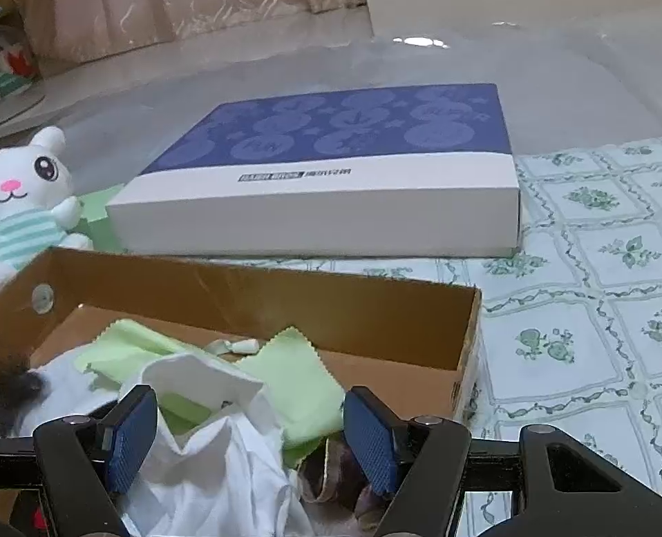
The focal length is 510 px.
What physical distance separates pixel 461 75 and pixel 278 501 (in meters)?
0.723

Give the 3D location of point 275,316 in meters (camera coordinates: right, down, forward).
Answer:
(-0.035, 0.031, 0.327)

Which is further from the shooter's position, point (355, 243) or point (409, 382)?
point (355, 243)

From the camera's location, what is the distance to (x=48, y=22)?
1744 millimetres

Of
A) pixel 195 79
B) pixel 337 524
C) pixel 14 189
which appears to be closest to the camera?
pixel 337 524

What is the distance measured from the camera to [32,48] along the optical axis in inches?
70.65

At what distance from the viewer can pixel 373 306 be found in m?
0.292

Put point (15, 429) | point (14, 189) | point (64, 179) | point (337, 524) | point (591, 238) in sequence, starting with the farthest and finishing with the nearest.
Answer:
point (64, 179) > point (14, 189) > point (591, 238) > point (15, 429) > point (337, 524)

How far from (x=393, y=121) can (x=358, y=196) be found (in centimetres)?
14.6

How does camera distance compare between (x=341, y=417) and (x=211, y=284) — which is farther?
(x=211, y=284)

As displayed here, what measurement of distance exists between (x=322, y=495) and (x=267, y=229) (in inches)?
9.62

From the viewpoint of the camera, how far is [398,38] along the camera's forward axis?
1.033 metres

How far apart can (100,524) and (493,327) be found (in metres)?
0.294

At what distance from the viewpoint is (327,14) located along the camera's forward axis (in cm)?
163.7

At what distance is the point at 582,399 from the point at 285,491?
17.5 centimetres

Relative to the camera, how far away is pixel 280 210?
0.403 m

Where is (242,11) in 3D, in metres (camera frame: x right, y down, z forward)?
(-0.308, -0.979, 1.769)

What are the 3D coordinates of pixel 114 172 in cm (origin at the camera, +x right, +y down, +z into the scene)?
(-29.5, -13.5, 65.9)

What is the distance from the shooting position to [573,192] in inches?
17.13

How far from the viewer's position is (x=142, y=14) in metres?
1.765

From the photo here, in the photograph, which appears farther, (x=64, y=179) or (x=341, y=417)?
(x=64, y=179)

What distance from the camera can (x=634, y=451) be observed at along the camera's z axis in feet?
0.743

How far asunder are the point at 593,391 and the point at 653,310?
3.51 inches
